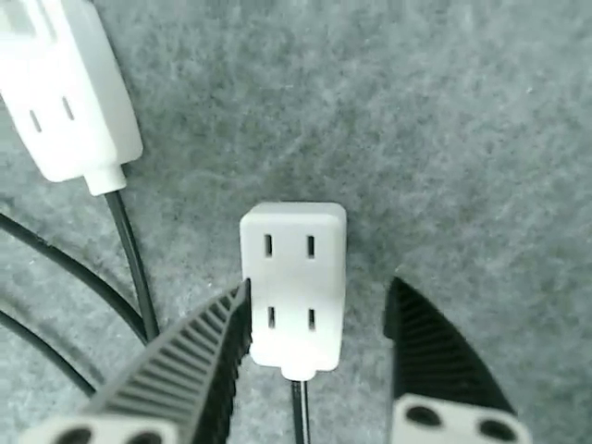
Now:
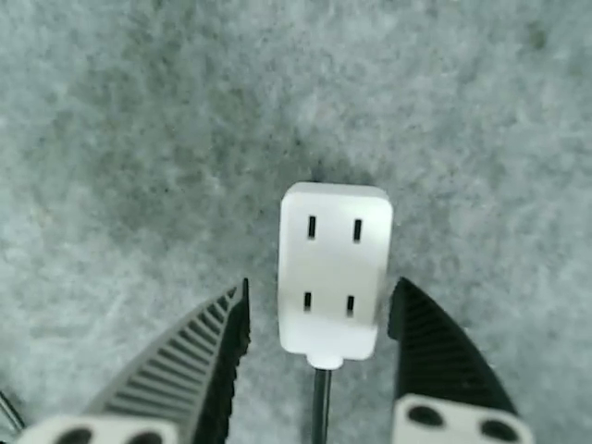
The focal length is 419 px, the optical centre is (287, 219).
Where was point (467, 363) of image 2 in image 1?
on the gripper
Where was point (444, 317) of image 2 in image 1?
on the gripper
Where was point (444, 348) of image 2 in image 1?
on the gripper
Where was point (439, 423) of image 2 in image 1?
on the gripper
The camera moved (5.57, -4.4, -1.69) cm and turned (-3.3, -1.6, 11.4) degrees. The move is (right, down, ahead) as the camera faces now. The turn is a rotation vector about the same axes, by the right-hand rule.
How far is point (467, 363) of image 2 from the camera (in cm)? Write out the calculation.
In image 1: it moves with the camera, so can't triangulate
Depth by eye ≈ 8.8 cm
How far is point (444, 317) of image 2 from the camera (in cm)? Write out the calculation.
In image 1: it moves with the camera, so can't triangulate
Depth by eye ≈ 10.4 cm
